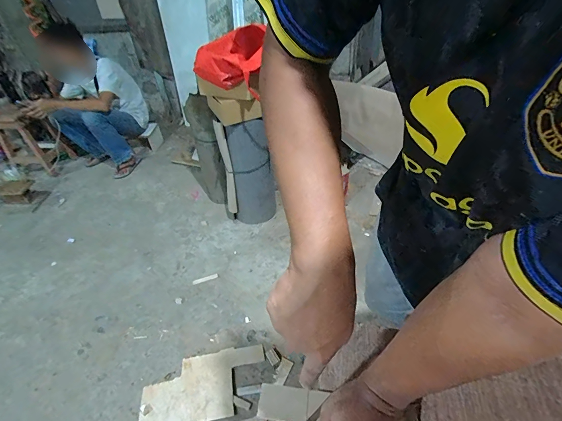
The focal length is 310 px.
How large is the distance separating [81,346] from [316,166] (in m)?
1.42

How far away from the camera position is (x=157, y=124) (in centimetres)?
243.3

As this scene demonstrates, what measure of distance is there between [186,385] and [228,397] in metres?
0.16

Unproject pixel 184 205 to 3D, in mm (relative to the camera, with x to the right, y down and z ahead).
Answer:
(-592, -30, 1873)

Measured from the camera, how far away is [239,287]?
4.744ft

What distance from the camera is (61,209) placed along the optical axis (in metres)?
1.94

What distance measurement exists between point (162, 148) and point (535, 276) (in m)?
2.47

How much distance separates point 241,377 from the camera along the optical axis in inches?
45.59

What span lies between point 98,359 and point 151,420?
351 millimetres

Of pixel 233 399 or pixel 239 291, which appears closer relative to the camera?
pixel 233 399

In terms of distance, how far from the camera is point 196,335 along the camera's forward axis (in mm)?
1287

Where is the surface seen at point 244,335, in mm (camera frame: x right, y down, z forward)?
(-154, 517, 1287)

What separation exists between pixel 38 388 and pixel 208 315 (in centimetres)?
67.0

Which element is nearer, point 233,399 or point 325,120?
point 325,120

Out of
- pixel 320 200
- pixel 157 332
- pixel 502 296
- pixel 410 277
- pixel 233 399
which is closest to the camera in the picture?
pixel 502 296

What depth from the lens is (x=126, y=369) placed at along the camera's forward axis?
1.19 m

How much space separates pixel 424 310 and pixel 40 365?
1.49 meters

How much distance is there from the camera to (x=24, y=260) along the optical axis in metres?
1.58

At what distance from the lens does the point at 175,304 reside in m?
1.38

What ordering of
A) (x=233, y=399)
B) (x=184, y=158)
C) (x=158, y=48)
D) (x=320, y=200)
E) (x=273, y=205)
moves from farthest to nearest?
(x=158, y=48), (x=184, y=158), (x=273, y=205), (x=233, y=399), (x=320, y=200)

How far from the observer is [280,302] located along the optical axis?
302 millimetres

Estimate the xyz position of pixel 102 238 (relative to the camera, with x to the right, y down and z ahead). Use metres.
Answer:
(-0.999, 0.158, 1.698)

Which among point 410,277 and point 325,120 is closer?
point 325,120
